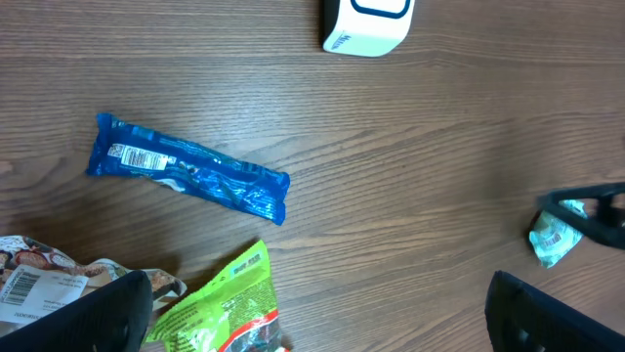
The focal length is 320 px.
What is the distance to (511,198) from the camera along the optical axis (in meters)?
0.51

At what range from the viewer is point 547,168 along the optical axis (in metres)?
0.54

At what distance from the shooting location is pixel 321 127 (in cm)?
38.4

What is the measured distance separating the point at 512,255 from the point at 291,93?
446mm

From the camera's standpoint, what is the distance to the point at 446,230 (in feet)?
1.52

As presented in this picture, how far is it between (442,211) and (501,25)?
0.30 m

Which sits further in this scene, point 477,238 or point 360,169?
point 477,238

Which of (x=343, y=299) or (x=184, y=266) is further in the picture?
(x=343, y=299)

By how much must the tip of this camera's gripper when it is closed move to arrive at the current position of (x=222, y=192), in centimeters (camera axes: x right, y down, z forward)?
(-9.2, -1.8, 22.6)

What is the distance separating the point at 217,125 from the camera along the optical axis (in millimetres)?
341

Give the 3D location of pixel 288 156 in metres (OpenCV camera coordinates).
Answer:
(-0.030, -0.023, 0.371)

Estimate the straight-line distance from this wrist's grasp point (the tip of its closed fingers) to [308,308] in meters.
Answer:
0.32

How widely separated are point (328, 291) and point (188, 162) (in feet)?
0.76

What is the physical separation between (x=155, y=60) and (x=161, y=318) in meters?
0.25

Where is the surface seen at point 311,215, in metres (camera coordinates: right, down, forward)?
(-0.004, 0.047, 0.386)

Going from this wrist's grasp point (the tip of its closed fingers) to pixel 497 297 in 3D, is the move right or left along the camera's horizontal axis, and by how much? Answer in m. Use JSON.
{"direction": "right", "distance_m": 0.049}

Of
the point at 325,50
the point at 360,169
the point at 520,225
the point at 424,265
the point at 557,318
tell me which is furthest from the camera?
the point at 520,225

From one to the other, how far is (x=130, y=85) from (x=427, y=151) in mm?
369

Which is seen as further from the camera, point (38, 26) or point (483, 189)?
point (483, 189)

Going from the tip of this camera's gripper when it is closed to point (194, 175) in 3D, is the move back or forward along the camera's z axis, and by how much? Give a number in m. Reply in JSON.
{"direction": "forward", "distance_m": 0.212}

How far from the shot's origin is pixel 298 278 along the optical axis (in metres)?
0.38

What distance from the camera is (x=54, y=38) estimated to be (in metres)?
0.29

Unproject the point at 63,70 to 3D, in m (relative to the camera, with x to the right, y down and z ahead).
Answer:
(-0.231, -0.097, 0.290)

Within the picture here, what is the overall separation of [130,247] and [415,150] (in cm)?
36.2

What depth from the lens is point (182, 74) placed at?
1.069ft

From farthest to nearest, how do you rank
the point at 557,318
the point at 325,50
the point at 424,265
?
1. the point at 424,265
2. the point at 325,50
3. the point at 557,318

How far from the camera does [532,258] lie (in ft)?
1.77
